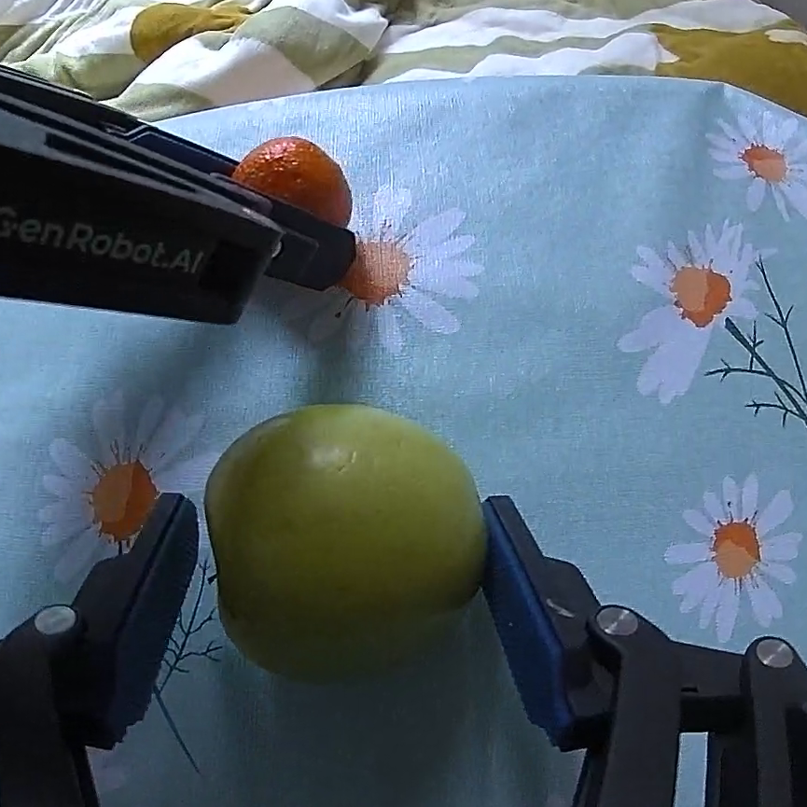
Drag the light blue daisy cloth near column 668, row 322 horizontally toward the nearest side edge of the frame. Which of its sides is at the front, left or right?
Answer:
Right
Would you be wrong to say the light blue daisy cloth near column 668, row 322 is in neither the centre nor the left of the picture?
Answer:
No
